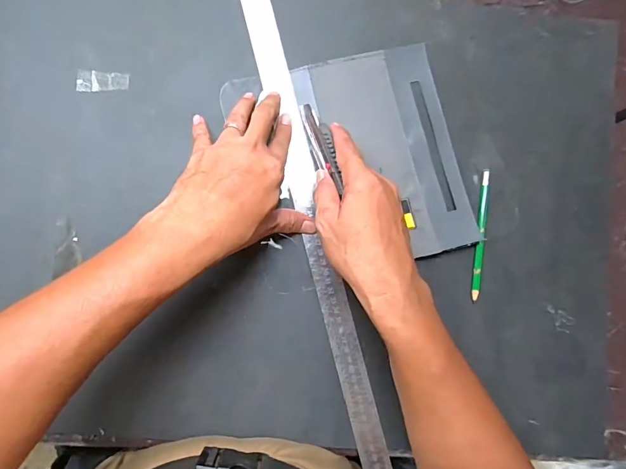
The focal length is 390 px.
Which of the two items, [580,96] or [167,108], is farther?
[580,96]

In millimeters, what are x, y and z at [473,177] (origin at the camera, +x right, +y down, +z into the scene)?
(168, -60, 409)

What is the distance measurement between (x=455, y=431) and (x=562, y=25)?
0.448 metres

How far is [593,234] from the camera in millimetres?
433

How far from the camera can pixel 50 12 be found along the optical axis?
37.4cm

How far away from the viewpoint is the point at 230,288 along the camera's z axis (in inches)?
15.28

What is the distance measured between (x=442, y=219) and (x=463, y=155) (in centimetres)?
7.3

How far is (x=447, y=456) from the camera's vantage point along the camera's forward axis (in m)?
0.297

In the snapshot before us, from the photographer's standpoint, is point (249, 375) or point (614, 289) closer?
point (249, 375)

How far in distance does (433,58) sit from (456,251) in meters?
0.209

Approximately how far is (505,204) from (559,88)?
0.499 feet

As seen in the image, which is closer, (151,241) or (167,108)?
(151,241)

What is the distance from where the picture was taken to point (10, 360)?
226 mm

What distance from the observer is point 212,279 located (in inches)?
15.30

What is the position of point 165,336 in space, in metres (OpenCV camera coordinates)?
(-0.146, 0.101, 0.386)

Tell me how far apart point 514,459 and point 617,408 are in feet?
0.693

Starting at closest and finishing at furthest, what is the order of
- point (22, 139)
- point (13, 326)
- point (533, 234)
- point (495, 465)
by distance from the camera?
point (13, 326) < point (495, 465) < point (22, 139) < point (533, 234)

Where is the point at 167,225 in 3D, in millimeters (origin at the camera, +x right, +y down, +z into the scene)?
(-101, -6, 272)

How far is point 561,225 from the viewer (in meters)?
0.426

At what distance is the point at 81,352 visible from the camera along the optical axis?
0.797ft

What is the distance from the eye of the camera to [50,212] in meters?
0.365

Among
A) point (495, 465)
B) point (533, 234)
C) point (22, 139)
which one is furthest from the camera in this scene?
point (533, 234)

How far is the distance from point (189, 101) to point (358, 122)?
17.1 cm
